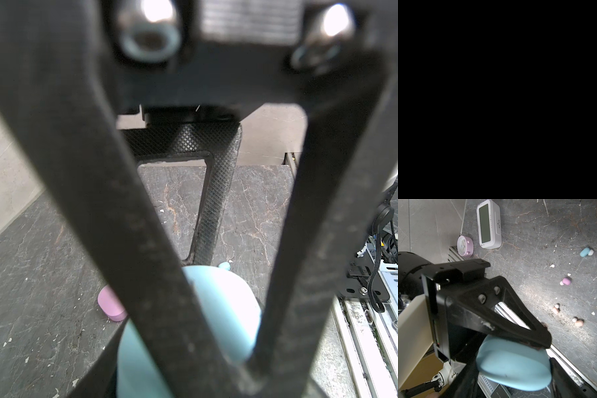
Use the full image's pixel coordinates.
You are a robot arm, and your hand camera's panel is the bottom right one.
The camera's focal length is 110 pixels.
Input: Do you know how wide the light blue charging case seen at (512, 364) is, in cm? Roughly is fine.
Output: 3 cm
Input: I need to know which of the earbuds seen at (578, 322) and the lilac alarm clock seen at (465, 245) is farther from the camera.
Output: the lilac alarm clock
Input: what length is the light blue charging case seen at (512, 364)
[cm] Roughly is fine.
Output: 5 cm
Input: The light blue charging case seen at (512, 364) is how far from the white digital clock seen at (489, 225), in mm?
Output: 422 mm
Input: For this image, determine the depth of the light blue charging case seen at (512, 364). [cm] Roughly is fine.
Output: 8 cm
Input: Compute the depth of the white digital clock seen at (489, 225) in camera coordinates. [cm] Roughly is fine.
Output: 38 cm
